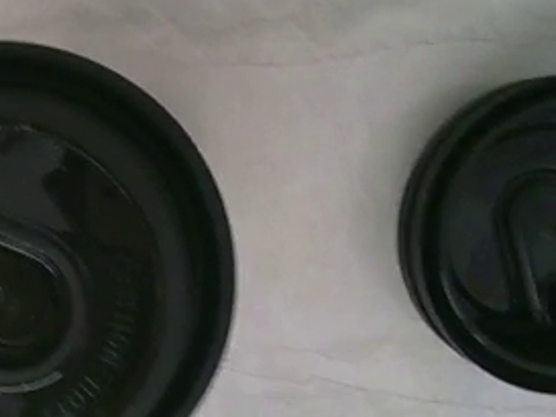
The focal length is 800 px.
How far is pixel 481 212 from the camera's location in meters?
0.244

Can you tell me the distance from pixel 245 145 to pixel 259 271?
0.041 meters

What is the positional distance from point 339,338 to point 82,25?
13.0 centimetres

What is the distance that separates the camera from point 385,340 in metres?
0.271

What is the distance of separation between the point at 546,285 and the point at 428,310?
39mm

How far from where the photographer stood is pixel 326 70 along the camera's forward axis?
25.9 centimetres

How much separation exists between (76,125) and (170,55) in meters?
0.121

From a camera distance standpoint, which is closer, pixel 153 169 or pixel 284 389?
pixel 153 169

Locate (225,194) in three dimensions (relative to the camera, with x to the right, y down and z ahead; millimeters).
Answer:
(-17, -5, 258)

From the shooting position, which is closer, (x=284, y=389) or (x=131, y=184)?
(x=131, y=184)

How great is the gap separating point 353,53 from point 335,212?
0.050 meters

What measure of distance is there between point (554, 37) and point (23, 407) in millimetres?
203

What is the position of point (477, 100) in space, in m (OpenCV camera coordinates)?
(0.056, -0.031, 0.246)

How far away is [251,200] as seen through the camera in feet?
0.852

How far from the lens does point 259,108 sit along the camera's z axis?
25.7cm

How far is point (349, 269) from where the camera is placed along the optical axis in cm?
26.7

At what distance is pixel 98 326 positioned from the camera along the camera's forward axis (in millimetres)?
140

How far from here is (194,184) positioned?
14.5 cm

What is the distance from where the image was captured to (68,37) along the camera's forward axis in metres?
0.245

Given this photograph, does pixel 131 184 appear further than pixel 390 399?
No

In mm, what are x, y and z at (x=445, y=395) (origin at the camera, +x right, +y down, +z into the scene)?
(53, 62, 276)
